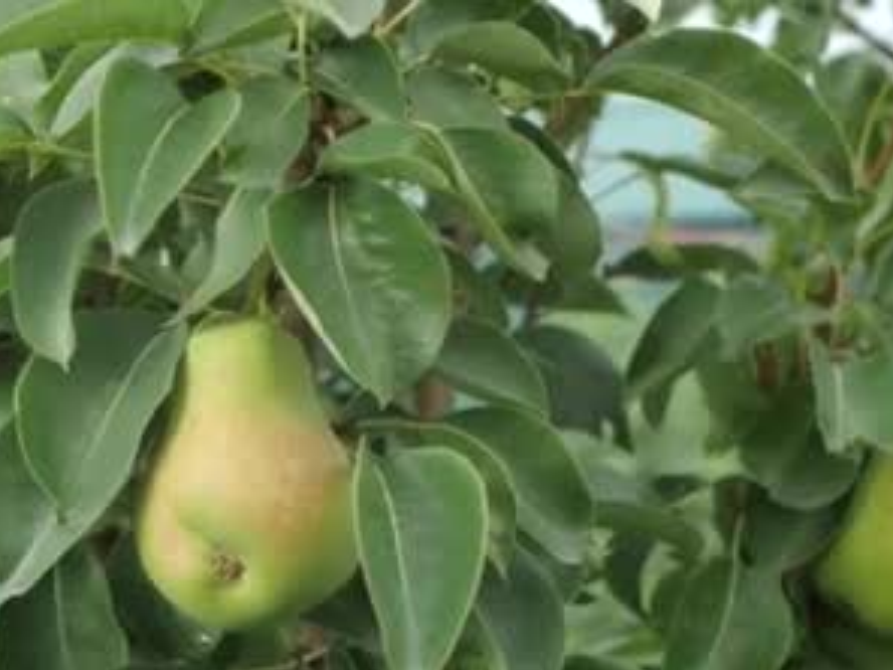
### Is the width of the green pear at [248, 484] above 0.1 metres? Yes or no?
No.

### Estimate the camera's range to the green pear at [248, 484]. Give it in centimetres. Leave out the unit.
113.3

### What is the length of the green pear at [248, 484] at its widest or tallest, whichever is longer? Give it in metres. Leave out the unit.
0.085

